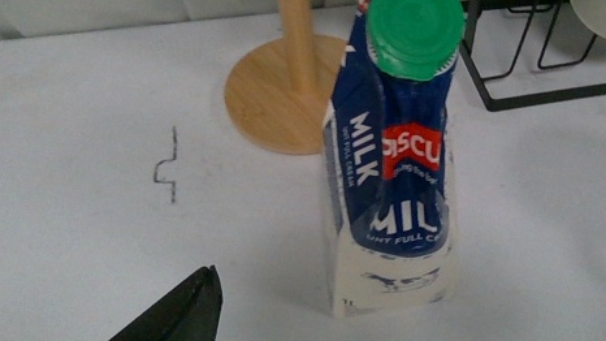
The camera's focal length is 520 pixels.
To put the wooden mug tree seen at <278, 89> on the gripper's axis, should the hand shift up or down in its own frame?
Down

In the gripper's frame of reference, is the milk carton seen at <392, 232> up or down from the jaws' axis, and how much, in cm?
Down 5.2 cm

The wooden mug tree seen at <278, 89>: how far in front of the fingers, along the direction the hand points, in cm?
30.3 cm

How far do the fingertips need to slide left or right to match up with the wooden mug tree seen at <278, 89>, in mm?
Left 84 mm

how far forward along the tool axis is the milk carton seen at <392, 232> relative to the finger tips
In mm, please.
80 mm

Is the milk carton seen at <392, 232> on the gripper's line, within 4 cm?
Nope

